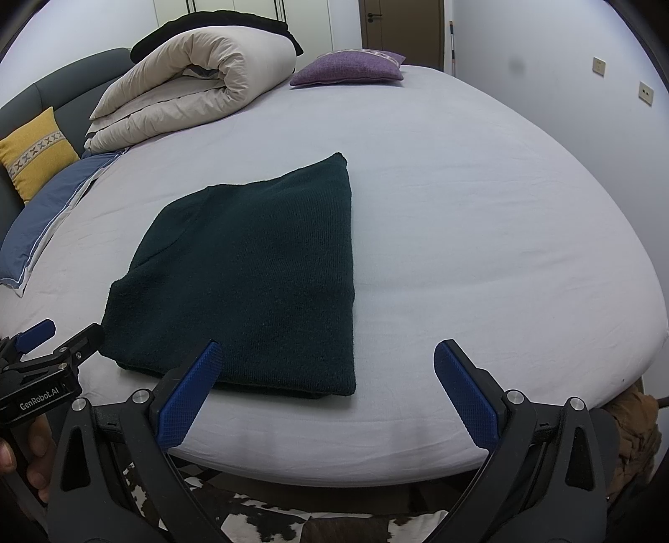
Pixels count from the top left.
closer: pixel column 247, row 451 or pixel column 192, row 187: Pixel column 247, row 451
depth to pixel column 385, row 389: 7.0 inches
further back: pixel column 145, row 314 or pixel column 412, row 457: Pixel column 145, row 314
distance camera to pixel column 398, row 234: 10.7 inches
